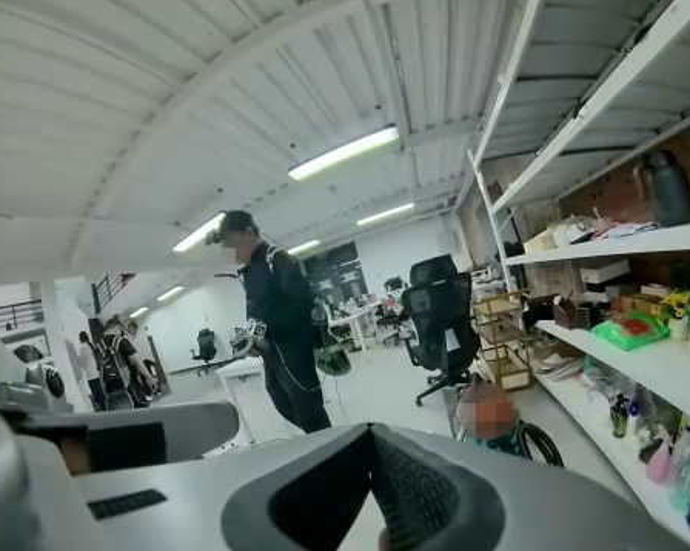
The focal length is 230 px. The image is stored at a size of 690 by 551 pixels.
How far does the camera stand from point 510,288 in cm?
160.4

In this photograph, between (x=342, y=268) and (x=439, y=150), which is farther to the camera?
(x=342, y=268)

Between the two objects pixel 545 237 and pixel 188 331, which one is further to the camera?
pixel 188 331

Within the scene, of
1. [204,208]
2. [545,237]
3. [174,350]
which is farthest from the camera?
[174,350]

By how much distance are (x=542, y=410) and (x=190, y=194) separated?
4.122m

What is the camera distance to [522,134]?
4.174 ft

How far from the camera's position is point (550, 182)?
105.9 centimetres

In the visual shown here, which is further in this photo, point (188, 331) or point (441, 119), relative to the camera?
point (188, 331)

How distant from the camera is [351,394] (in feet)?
7.655

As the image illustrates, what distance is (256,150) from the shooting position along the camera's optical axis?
243.3 cm

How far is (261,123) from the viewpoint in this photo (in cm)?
207.7

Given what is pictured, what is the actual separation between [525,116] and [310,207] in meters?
3.734

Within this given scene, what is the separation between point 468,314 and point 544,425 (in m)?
0.905

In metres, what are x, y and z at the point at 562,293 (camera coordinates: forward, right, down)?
(1.660, 2.050, 0.096)

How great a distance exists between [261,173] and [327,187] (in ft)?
3.975

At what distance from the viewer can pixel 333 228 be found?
5158 mm

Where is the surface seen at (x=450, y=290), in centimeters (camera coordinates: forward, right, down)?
(148.0, 71.5, 8.8)

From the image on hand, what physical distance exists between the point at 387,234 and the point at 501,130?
3.872m

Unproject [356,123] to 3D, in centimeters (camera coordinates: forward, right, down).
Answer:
(242.8, 9.7, -169.9)

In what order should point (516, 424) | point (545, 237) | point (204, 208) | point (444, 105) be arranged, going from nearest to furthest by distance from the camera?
point (516, 424) → point (545, 237) → point (444, 105) → point (204, 208)

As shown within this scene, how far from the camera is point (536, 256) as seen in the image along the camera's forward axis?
1064 millimetres

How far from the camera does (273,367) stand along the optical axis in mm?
1064

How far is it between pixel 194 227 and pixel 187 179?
131.6cm
